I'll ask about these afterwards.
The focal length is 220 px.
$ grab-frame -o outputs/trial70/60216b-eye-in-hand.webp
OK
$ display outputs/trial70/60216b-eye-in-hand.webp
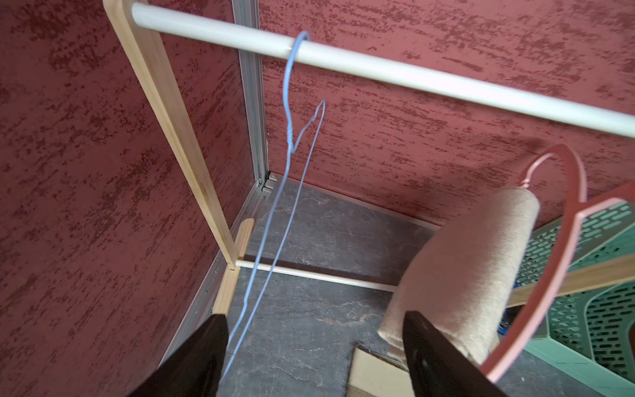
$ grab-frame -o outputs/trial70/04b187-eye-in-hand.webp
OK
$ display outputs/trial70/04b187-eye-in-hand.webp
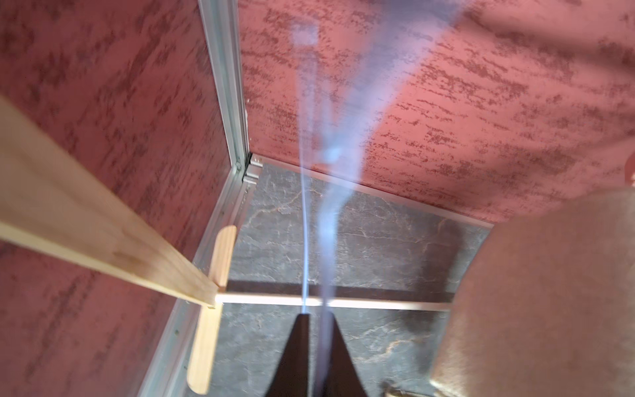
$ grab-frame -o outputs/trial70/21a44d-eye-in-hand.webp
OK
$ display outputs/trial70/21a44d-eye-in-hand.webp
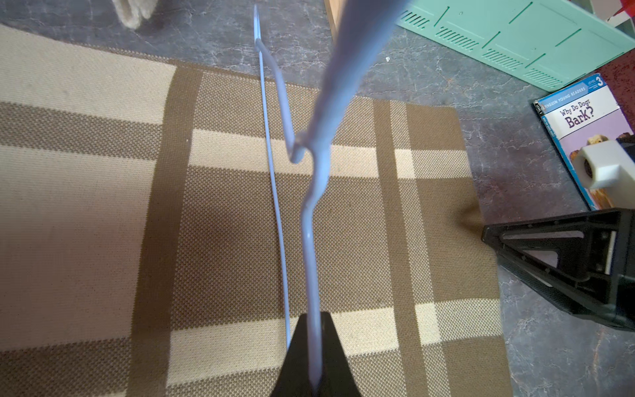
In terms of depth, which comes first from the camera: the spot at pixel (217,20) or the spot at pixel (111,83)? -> The spot at pixel (111,83)
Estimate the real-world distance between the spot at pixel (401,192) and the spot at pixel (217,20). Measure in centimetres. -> About 25.0 centimetres
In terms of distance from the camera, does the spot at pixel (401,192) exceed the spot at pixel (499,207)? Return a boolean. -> False
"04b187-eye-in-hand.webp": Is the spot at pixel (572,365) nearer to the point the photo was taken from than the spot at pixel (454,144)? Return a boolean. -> True
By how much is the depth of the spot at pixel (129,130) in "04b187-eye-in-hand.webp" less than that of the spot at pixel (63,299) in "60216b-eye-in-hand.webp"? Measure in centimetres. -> 3.1 centimetres
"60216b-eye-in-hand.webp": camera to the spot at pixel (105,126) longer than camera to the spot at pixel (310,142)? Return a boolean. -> False
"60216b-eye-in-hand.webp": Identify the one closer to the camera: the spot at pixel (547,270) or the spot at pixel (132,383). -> The spot at pixel (547,270)
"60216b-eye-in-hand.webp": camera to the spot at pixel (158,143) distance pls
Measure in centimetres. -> About 28.3 centimetres
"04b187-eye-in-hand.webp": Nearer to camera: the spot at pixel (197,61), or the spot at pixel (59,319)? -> The spot at pixel (59,319)
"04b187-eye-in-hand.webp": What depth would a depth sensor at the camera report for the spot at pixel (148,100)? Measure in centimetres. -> About 20.6 centimetres
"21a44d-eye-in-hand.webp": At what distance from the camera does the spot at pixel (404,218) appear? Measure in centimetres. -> About 22.2 centimetres
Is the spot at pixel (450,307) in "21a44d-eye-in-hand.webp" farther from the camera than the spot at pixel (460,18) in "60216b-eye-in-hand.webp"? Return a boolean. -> False
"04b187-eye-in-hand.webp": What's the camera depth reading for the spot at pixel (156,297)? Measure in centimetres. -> About 31.1 centimetres
